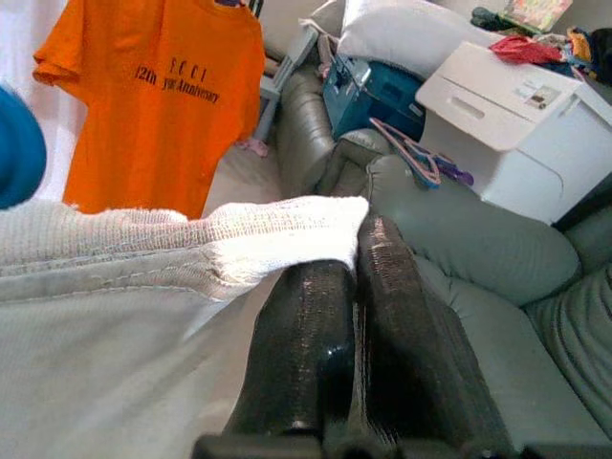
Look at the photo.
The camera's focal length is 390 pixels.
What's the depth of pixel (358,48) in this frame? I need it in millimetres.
1117 millimetres
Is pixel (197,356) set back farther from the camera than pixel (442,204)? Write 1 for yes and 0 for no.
0
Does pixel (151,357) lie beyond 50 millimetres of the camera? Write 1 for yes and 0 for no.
1
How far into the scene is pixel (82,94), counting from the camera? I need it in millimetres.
607 millimetres
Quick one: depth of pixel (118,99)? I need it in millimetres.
663 millimetres
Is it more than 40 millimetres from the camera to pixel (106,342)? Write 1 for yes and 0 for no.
1
